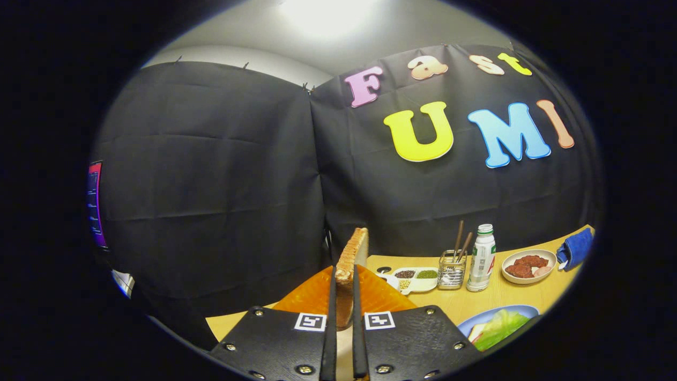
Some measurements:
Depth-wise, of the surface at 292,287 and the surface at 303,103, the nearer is the surface at 292,287.
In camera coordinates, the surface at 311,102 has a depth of 1117 millimeters.
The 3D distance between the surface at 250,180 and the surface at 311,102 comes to 809 millimeters.
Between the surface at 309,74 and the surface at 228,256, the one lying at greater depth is the surface at 309,74.
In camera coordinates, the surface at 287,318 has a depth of 58 millimeters.
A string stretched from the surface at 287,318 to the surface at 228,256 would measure 709 millimeters.
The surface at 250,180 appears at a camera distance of 721 millimeters.
